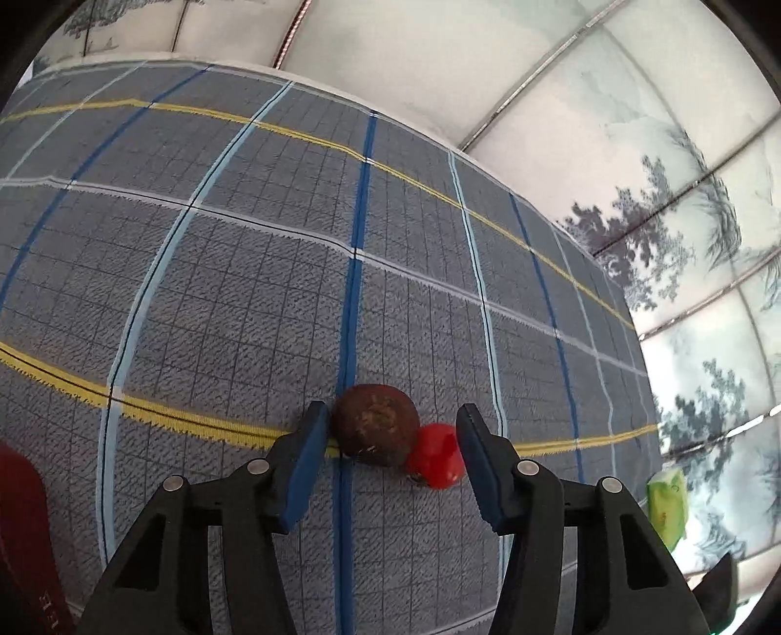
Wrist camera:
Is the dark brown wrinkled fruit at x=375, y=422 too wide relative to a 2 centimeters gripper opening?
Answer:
yep
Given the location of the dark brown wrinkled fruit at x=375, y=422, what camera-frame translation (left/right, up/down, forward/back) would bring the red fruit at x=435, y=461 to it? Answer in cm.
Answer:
left 2 centimeters, up 2 centimeters, back 0 centimeters
